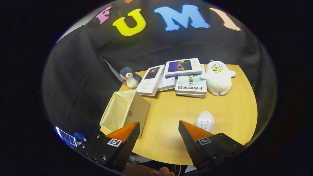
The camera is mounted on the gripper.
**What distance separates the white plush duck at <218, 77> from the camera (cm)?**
It's roughly 29.7 centimeters from the lens.

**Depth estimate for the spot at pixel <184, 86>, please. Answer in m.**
That's 0.418 meters.

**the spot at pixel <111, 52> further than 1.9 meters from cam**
No

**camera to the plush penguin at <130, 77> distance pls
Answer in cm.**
It's roughly 58.3 centimeters from the lens.

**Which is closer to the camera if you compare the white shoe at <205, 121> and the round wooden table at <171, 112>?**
I'd say the white shoe.

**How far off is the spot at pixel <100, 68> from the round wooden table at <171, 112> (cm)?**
About 116.8 centimeters, straight-line.

